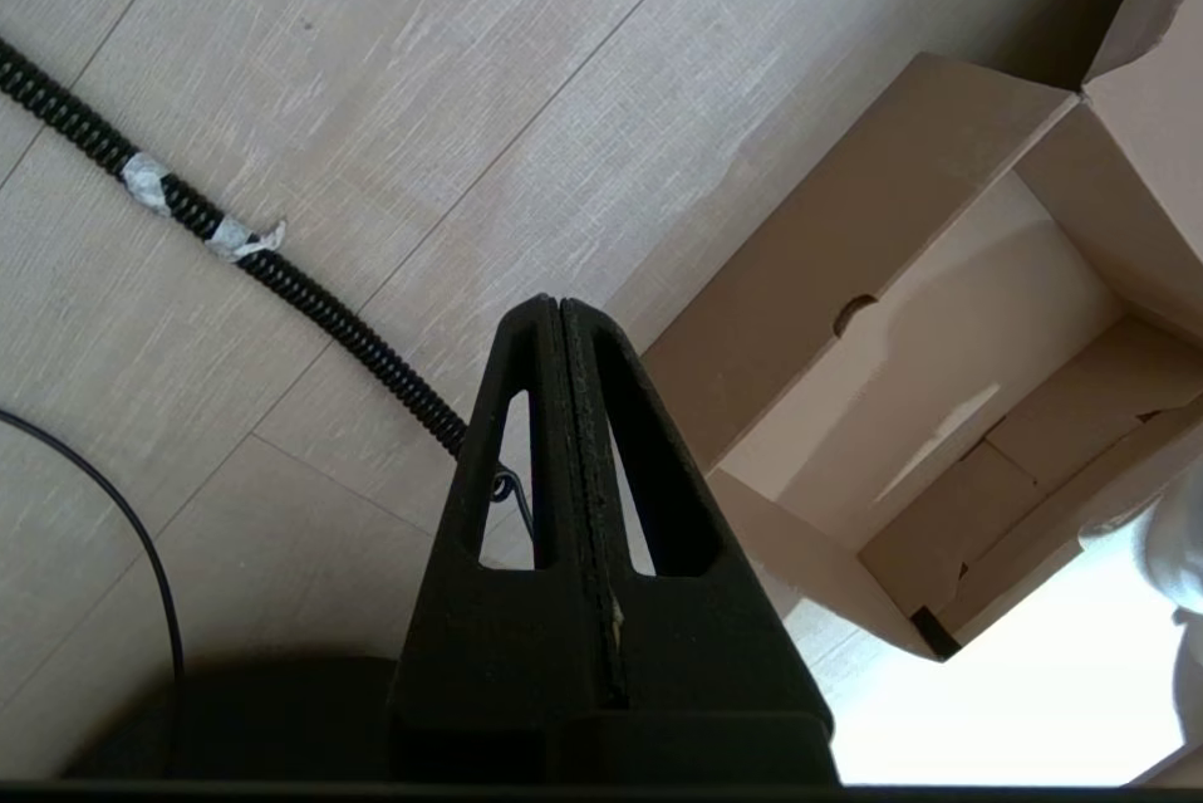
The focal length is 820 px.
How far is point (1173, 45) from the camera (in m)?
0.432
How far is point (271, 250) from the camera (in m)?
0.488
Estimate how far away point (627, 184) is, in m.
0.524
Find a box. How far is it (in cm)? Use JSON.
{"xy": [980, 339], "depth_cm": 64.0}
